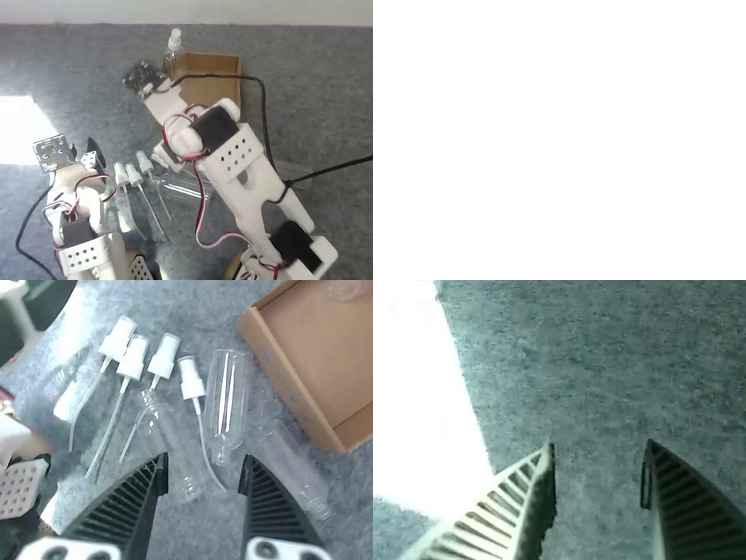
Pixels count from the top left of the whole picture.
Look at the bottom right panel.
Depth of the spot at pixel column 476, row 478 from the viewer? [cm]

21.5cm or so.

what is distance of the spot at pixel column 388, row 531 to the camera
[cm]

Close to 20.7cm.

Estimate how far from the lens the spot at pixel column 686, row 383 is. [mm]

Its depth is about 236mm.

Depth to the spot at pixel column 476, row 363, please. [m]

Depth: 0.251m.

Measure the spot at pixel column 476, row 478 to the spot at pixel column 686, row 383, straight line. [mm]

About 115mm, straight-line.

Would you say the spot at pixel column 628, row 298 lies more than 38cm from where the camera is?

No.

